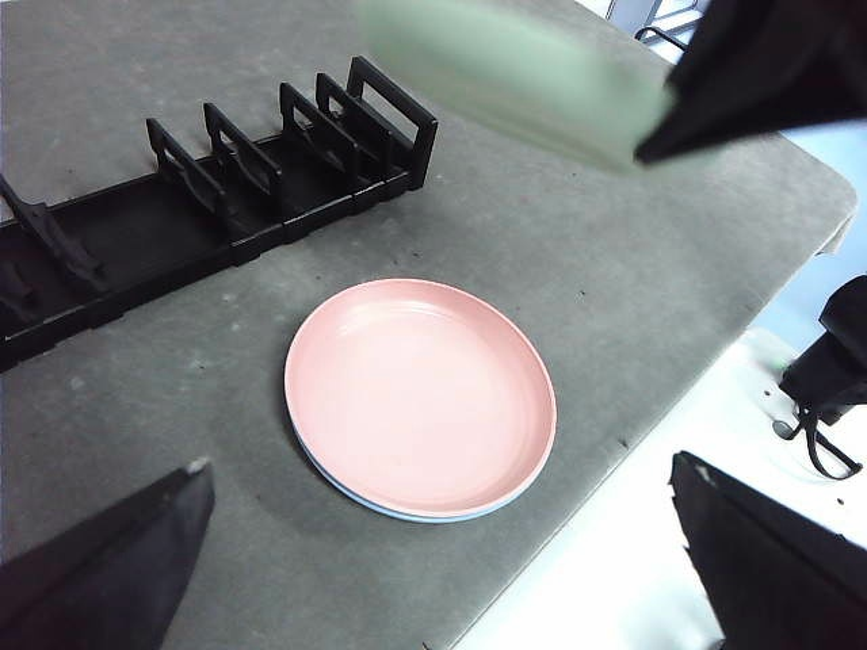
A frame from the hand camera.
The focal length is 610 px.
measured depth of the pink plate ... 47.7 centimetres
the pink plate width across ... 20.2 centimetres
depth to the black rack ... 47.9 centimetres
